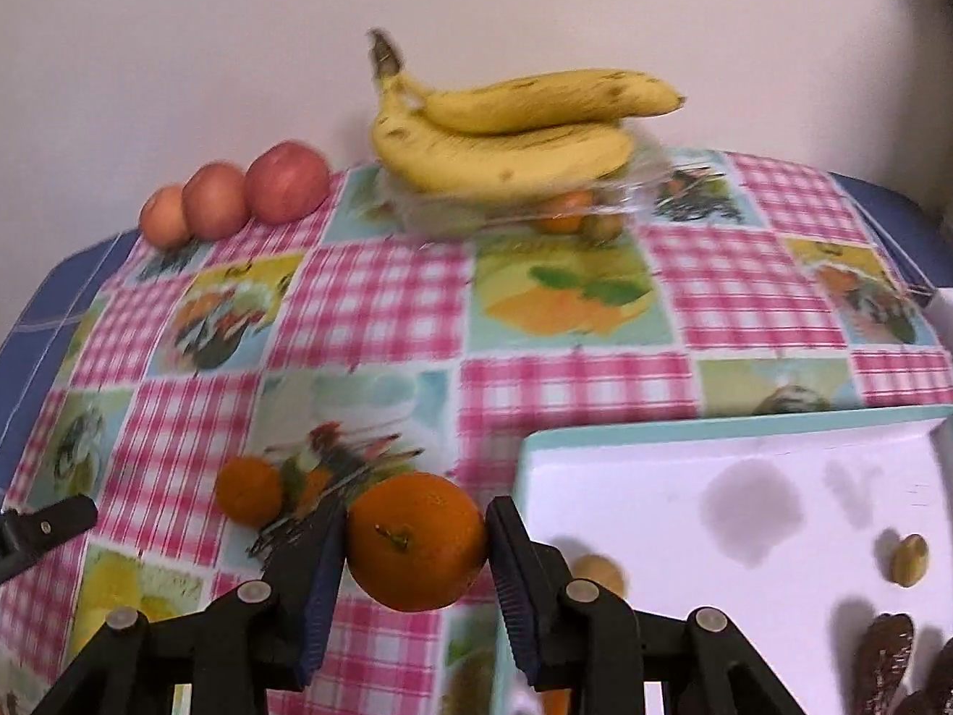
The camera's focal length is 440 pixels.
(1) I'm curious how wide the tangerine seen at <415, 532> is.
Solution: 1.3 in
